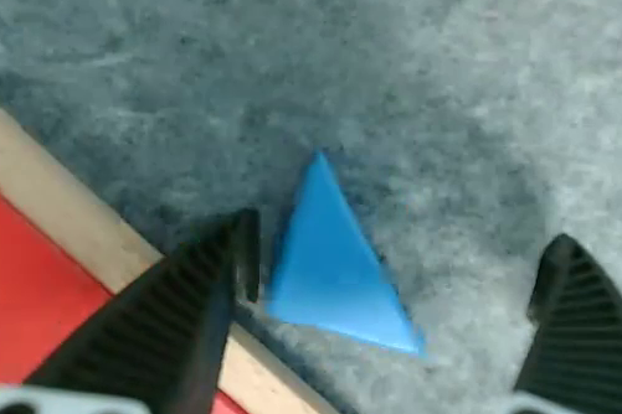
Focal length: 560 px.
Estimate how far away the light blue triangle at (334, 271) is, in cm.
11.1
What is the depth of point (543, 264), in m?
0.107
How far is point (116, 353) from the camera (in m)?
0.083
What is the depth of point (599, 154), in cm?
12.0
